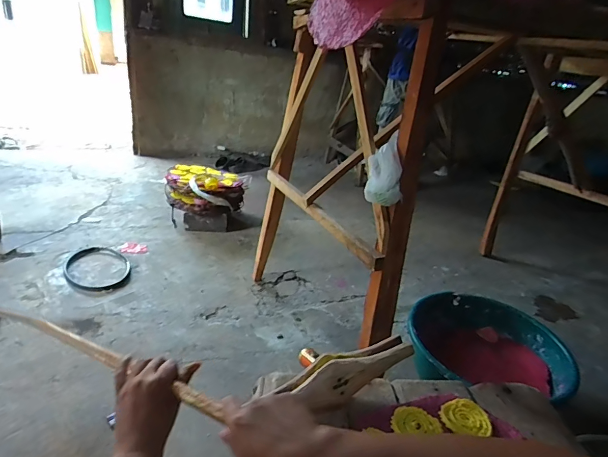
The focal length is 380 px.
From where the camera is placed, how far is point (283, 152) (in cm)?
125.2

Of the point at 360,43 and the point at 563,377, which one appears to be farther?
the point at 360,43

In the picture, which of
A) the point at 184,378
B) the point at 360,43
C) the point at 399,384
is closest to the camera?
the point at 184,378

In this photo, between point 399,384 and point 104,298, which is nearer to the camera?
point 399,384

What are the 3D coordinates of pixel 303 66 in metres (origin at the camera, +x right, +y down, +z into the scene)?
(-0.001, -0.477, 1.134)

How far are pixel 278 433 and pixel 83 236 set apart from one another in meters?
1.632

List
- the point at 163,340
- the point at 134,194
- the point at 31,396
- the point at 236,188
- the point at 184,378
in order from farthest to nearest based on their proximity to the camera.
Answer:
the point at 134,194 → the point at 236,188 → the point at 163,340 → the point at 31,396 → the point at 184,378

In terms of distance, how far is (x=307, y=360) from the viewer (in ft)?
2.274

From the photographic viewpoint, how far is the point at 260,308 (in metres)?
1.382

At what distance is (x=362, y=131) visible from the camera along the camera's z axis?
80.4 centimetres

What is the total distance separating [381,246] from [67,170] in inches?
91.69

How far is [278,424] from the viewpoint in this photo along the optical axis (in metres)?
0.362

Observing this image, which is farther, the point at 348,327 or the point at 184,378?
the point at 348,327

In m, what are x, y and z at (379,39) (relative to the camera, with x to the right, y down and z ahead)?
(0.447, -1.117, 2.260)

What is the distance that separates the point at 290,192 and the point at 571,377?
89.1cm

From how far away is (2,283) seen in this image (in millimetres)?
1329

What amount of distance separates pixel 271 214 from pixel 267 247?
14.0 cm

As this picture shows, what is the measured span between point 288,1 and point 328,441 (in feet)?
3.606

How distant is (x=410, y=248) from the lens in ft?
6.275

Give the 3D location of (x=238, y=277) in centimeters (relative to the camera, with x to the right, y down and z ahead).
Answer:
(-25.5, 19.2, 150.8)

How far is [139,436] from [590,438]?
88.6 centimetres

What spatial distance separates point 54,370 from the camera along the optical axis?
40.73 inches

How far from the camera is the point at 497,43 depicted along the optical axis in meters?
1.066
